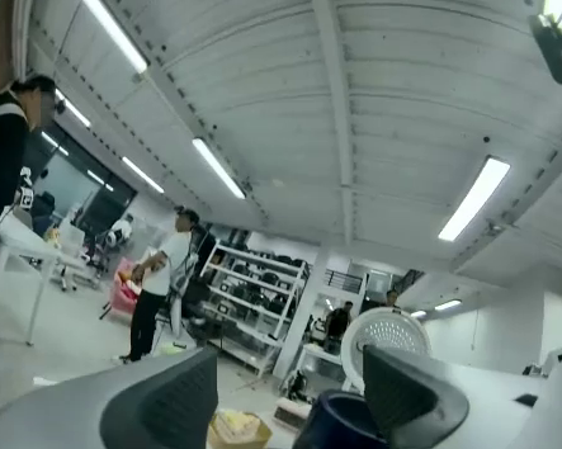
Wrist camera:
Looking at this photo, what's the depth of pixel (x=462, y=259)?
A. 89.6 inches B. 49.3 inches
A
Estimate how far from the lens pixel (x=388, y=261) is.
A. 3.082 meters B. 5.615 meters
A
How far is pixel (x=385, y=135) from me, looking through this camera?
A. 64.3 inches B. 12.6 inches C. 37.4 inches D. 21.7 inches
A
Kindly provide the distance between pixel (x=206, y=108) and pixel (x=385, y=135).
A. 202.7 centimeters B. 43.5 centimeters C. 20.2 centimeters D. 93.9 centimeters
A
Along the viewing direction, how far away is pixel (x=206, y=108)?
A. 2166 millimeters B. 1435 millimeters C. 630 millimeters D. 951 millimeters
A
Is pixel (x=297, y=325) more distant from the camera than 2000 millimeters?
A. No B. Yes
B
